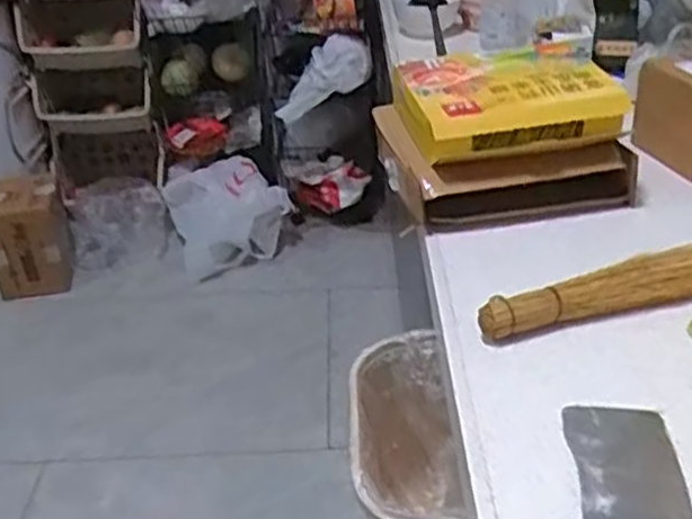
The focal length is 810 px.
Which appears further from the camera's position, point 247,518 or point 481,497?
point 247,518

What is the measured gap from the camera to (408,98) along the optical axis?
3.222 ft

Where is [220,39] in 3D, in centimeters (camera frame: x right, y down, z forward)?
(-38.2, -66.8, 245.2)

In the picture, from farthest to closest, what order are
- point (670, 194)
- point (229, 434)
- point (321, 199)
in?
point (321, 199)
point (229, 434)
point (670, 194)

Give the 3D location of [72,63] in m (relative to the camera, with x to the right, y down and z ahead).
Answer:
(-0.820, -0.589, 2.434)

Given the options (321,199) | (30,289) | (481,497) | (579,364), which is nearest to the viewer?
(481,497)

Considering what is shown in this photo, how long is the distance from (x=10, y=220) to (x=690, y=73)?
169.3 cm

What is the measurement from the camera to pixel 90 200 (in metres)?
2.284

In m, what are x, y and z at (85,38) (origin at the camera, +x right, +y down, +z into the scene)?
(-0.755, -0.640, 2.345)

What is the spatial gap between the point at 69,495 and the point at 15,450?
192 mm

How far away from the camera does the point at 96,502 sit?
1.635 metres

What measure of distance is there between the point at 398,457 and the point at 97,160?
215.9cm

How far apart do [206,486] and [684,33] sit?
1228mm

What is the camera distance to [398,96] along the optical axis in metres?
1.024

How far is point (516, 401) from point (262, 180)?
5.596 ft

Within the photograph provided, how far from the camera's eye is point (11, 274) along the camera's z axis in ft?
6.796

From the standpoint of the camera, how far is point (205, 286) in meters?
2.249

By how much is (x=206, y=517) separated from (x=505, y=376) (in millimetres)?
1027

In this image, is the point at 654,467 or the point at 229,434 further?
the point at 229,434

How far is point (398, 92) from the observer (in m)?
1.018

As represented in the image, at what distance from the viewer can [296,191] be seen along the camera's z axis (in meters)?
2.396

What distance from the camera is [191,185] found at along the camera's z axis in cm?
218.9

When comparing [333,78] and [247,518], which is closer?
[247,518]
